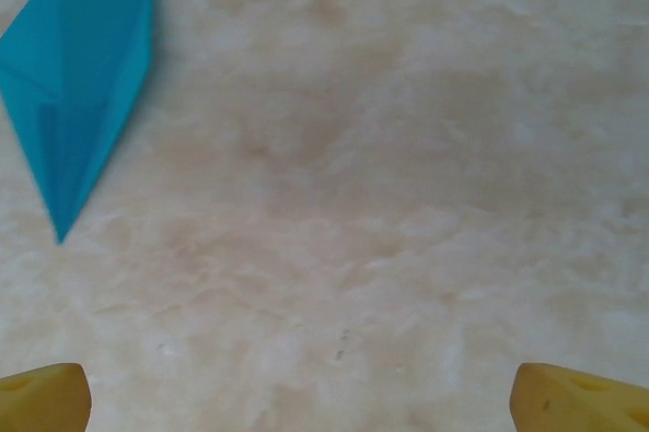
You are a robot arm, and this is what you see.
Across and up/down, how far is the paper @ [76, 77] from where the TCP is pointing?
15.6 centimeters left, then 3.5 centimeters up

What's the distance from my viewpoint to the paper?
~29.9 centimeters

